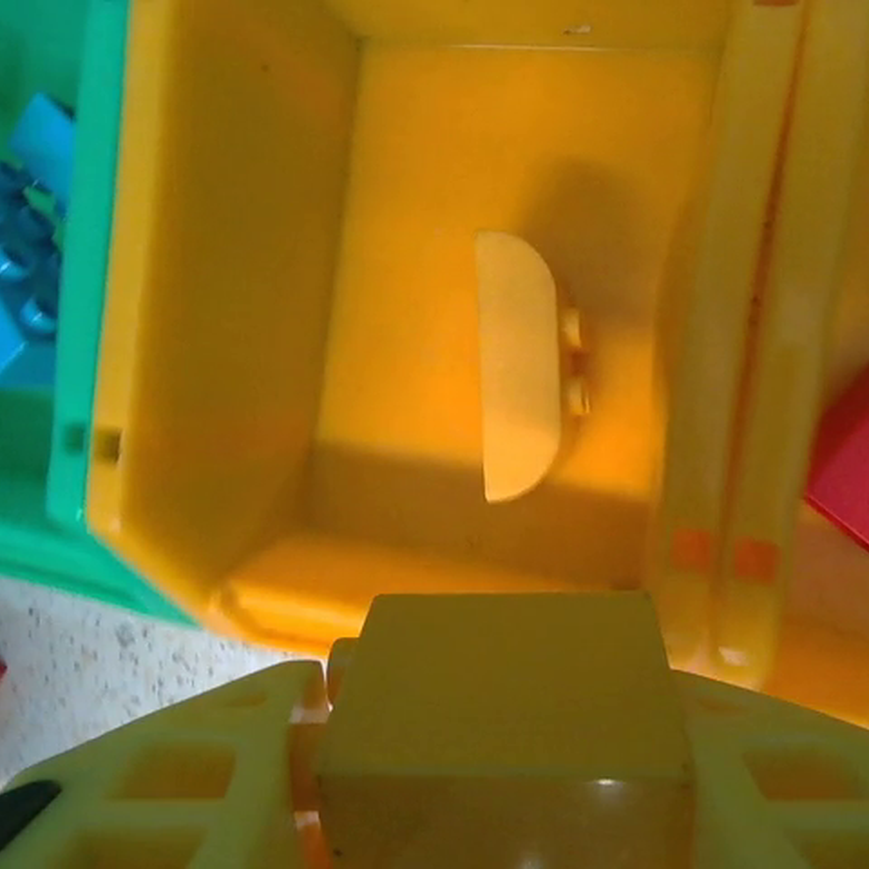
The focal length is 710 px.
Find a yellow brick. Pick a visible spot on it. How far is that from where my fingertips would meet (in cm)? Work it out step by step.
Where the fingertips would meet: pixel (491, 705), depth: about 9.3 cm
Yellow brick: pixel (504, 697), depth: about 6.6 cm
Ahead = object depth - fingertip depth = 6.6 - 9.3 = -2.7 cm
Right of the fingertips: about 0.1 cm
Down from the fingertips: about -1.1 cm
Distance = sqrt(ahead^2 + right^2 + down^2) = sqrt((-2.7)^2 + 0.1^2 + (-1.1)^2) = 2.9 cm
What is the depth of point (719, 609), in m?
0.114
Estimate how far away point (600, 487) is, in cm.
19.2
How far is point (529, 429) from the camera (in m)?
0.164
